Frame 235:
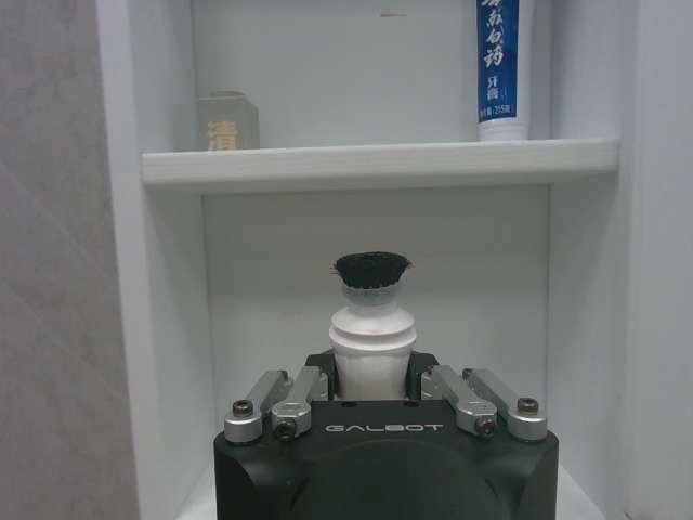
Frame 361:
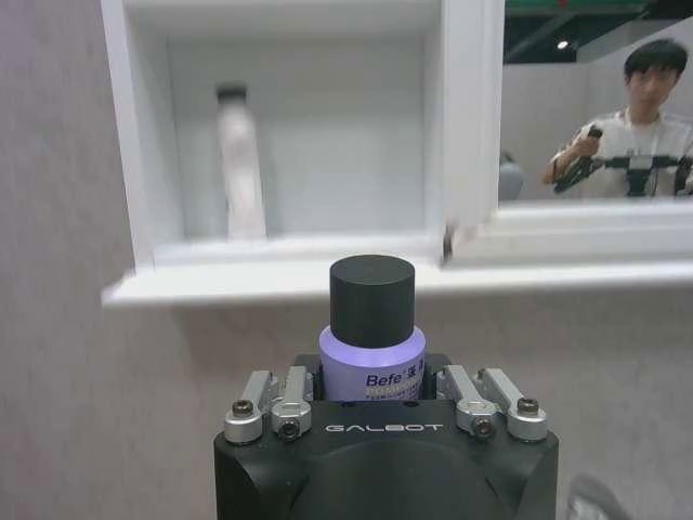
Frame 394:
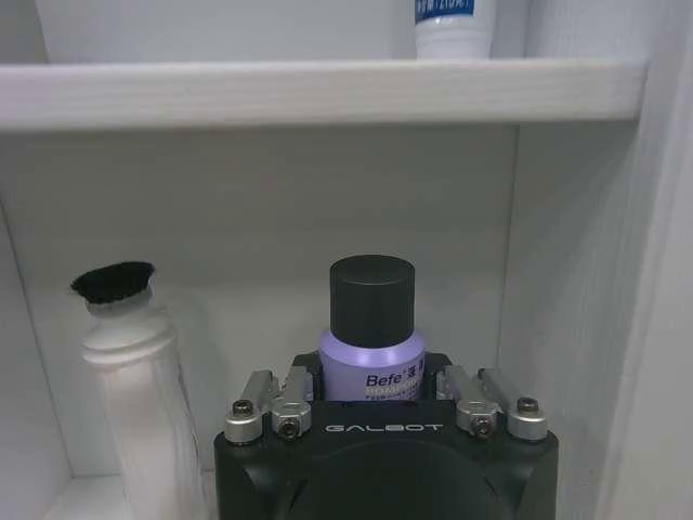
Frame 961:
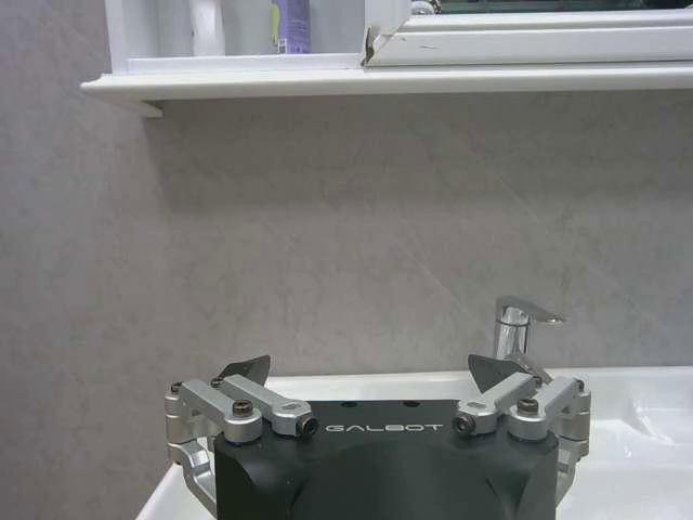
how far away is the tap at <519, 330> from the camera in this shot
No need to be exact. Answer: 513 millimeters
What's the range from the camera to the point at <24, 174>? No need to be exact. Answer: 577 millimeters
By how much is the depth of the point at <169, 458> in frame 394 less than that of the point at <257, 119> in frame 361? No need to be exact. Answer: 255 millimeters
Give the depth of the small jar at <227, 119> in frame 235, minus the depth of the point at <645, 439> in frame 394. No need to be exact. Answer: 131 millimeters
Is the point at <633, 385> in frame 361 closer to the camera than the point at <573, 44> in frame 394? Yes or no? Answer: No
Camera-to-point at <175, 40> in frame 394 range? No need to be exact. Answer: 201 millimeters
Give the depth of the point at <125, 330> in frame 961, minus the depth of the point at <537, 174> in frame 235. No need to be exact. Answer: 354 millimeters
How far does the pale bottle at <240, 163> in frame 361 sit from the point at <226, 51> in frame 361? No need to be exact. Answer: 130 millimeters
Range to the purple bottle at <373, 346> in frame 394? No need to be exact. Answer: 167 millimeters
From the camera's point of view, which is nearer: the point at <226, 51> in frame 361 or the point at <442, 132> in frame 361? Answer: The point at <442, 132> in frame 361
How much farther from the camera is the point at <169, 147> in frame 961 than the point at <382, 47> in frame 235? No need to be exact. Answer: 255 millimeters
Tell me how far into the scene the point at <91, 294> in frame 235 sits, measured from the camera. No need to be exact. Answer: 348 millimeters
